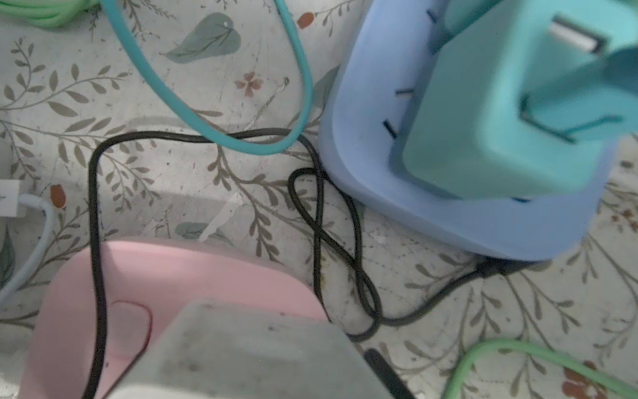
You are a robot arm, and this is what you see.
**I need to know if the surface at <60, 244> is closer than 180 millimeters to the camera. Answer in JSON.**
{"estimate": true}

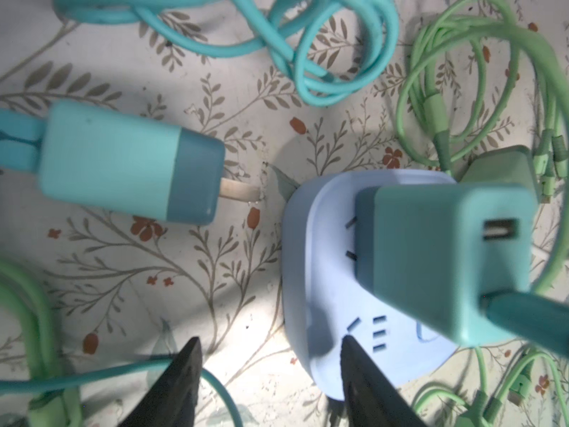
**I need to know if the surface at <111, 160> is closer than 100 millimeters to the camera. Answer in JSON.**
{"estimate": true}

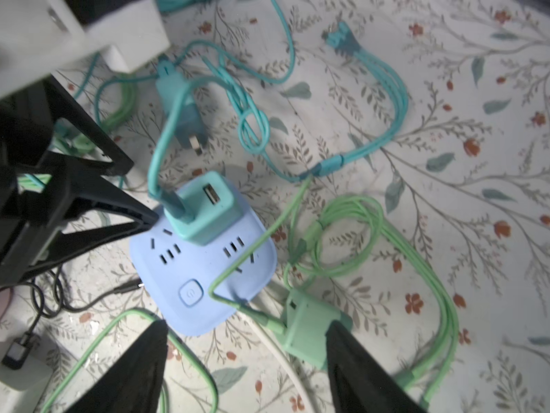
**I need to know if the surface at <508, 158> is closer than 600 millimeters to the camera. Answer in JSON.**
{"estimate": true}

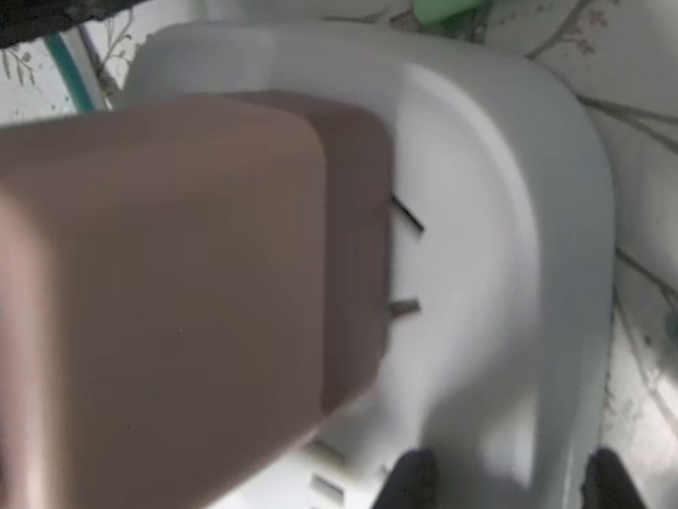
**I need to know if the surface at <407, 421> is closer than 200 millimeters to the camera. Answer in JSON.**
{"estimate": true}

